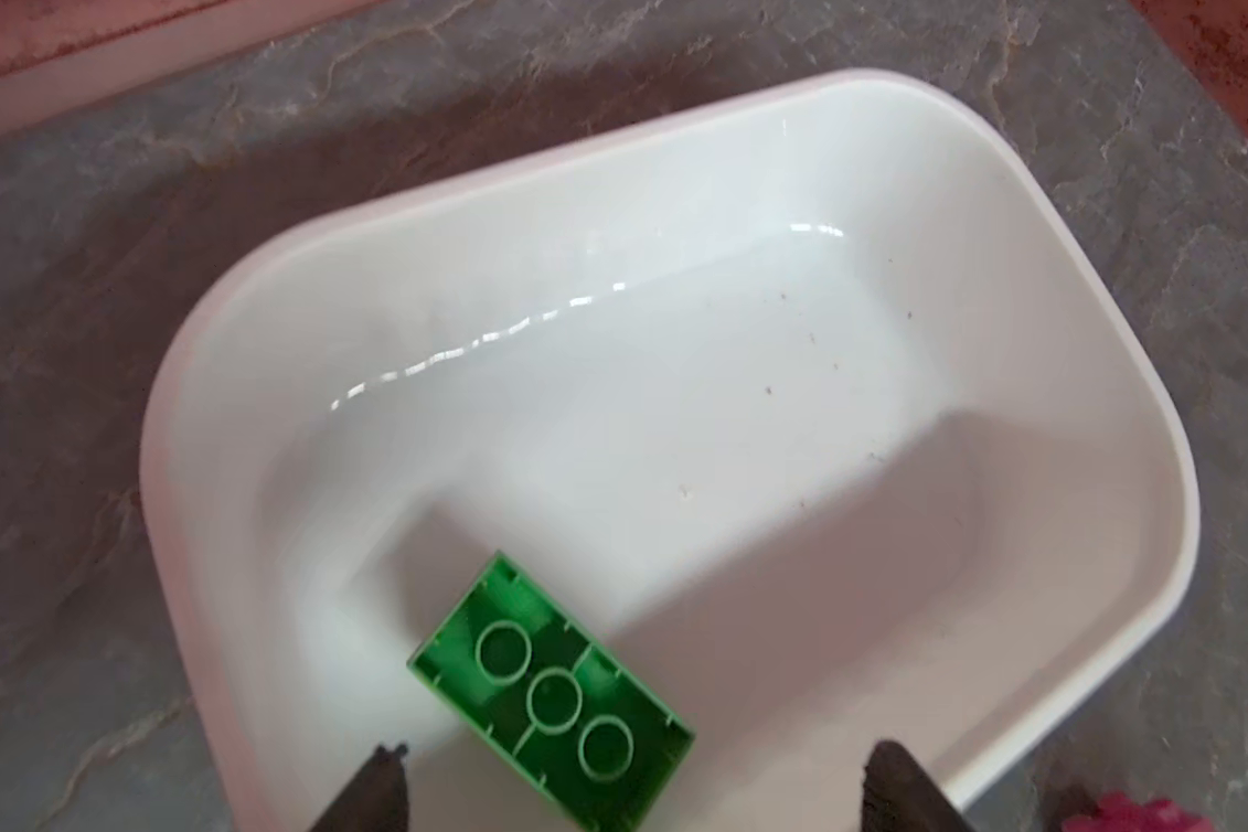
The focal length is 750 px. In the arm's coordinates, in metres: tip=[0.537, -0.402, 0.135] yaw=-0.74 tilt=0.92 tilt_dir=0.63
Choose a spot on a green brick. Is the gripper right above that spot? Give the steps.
Green brick: at (556, 706)
Where the gripper would land: (531, 763)
Offset right in the picture: about 0.005 m
Offset up in the picture: about 0.012 m
Picture right, in the arm's axes = (cos(yaw), sin(yaw)) = (cos(-0.74), sin(-0.74)) = (0.738, -0.674)
Picture up, in the arm's axes = (-sin(yaw), cos(yaw)) = (0.674, 0.738)
Move = offset right * picture right + offset up * picture up = 0.005 * (0.738, -0.674) + 0.012 * (0.674, 0.738) = (0.012, 0.005) m
Target = tip + move = (0.537, -0.402) + (0.012, 0.005) = (0.549, -0.397) m
Distance to move = sqrt(0.012^2 + 0.005^2) = 0.013 m
Lined up (within 0.02 m)? 0.013 < 0.02, so yes
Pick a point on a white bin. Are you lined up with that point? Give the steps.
White bin: at (1111, 347)
Where the gripper would land: (531, 763)
Offset right in the picture: about 0.162 m
Offset up in the picture: about 0.102 m
Picture right, in the arm's axes = (cos(yaw), sin(yaw)) = (cos(-0.74), sin(-0.74)) = (0.738, -0.674)
Picture up, in the arm's axes = (-sin(yaw), cos(yaw)) = (0.674, 0.738)
Move = offset right * picture right + offset up * picture up = 0.162 * (0.738, -0.674) + 0.102 * (0.674, 0.738) = (0.188, -0.034) m
Target = tip + move = (0.537, -0.402) + (0.188, -0.034) = (0.725, -0.436) m
Distance to move = sqrt(0.188^2 + (-0.034)^2) = 0.191 m
Lined up (within 0.02 m)? 0.191 >= 0.02, so no
